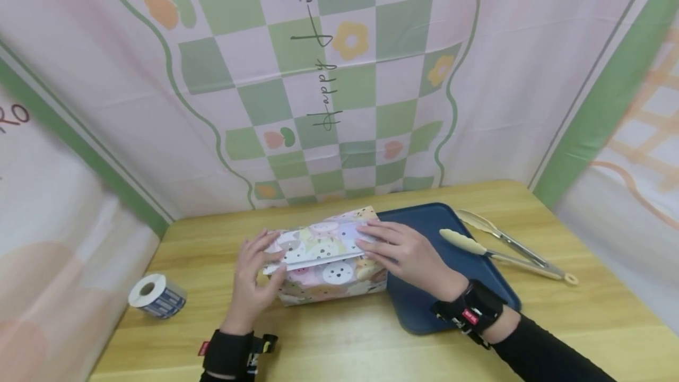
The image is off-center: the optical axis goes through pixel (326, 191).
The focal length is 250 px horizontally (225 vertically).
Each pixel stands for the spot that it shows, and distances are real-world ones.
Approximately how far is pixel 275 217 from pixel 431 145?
1.559 feet

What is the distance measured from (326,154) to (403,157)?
0.634 feet

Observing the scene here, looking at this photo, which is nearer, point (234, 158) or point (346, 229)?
point (346, 229)

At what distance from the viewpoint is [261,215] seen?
0.750 m

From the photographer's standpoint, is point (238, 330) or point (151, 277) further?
point (151, 277)

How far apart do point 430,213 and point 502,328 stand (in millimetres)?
338

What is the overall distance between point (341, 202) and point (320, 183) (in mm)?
112

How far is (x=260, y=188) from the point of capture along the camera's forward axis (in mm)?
685

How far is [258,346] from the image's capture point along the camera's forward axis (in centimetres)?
37.8

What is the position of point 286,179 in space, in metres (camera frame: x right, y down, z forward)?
(-0.103, -0.033, 0.654)

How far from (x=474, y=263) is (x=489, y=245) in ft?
0.176

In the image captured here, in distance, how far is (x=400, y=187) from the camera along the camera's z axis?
0.714 m

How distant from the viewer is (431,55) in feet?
1.429

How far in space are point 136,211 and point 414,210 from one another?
693 mm

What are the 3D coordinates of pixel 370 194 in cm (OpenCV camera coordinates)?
(12.6, 1.1, 73.5)

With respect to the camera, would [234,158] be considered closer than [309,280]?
No

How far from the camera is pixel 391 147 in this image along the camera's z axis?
1.936 feet

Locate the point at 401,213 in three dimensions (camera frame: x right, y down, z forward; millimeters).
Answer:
(196, 66, 661)

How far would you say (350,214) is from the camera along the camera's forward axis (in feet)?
1.549

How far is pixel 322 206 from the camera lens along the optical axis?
74.6 centimetres

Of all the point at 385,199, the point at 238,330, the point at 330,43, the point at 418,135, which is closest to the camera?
the point at 238,330

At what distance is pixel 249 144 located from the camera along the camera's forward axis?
55.1 centimetres

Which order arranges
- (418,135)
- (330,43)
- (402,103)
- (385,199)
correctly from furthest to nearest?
(385,199), (418,135), (402,103), (330,43)
